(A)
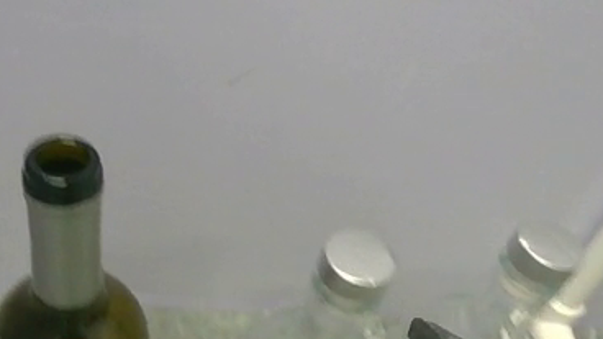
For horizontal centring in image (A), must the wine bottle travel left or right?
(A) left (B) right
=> B
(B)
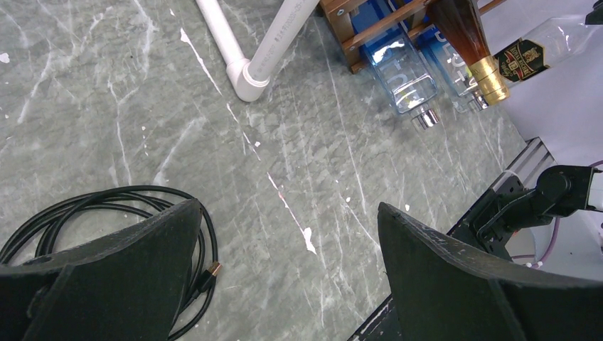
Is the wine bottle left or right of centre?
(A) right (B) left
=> A
